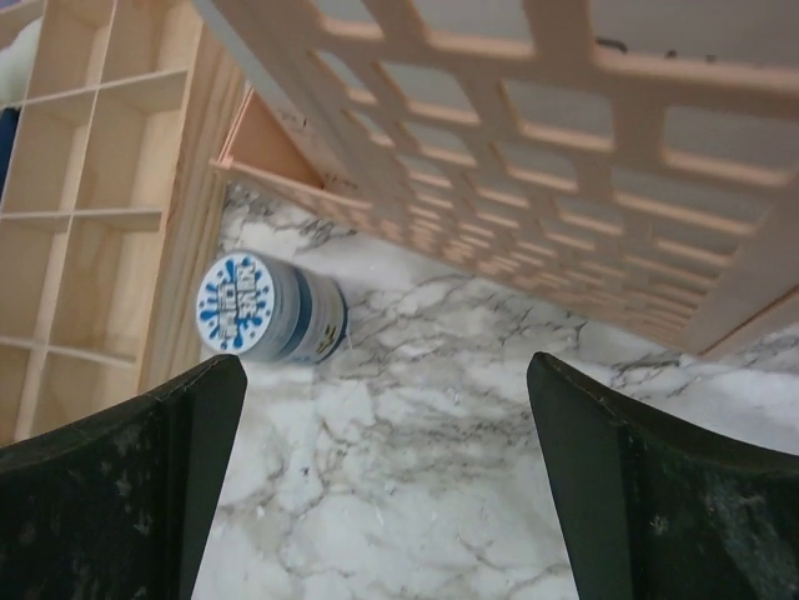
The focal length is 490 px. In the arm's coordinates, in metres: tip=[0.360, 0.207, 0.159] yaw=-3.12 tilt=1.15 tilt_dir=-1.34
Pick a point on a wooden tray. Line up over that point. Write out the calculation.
Wooden tray: pixel (79, 203)
Going straight down, the gripper lands at: (502, 390)
Gap right in the image ≈ -0.324 m
Gap up in the image ≈ 0.160 m
Image right, in the arm's axes = (cos(yaw), sin(yaw)) = (cos(-3.12), sin(-3.12)) = (-1.000, -0.022)
Image up, in the arm's axes = (-sin(yaw), cos(yaw)) = (0.022, -1.000)
Move = gap right × image right + gap up × image up = -0.324 × (-1.000, -0.022) + 0.160 × (0.022, -1.000) = (0.328, -0.153) m
Goal = tip + move = (0.360, 0.207) + (0.328, -0.153) = (0.688, 0.054) m
Distance to move = √(0.328² + (-0.153)²) = 0.362 m
Already lined up (within 0.02 m)? 0.362 ≥ 0.02, so no
